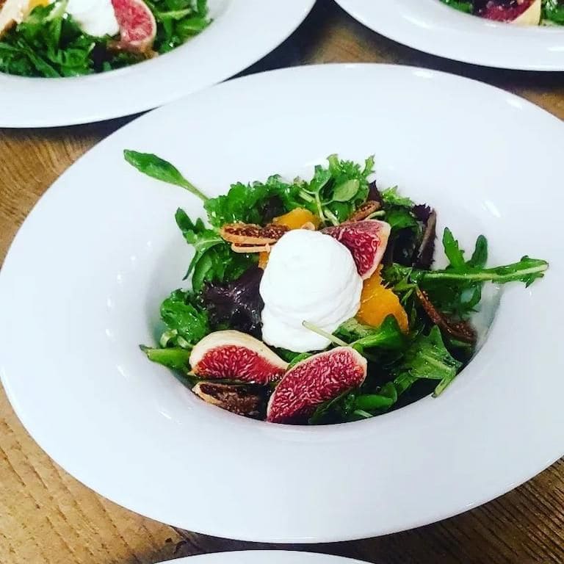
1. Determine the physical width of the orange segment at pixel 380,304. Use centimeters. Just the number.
2.0
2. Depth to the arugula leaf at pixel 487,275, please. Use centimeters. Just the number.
48.5
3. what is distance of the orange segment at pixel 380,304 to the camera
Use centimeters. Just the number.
49.5
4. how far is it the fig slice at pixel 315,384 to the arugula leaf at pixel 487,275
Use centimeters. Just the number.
9.2
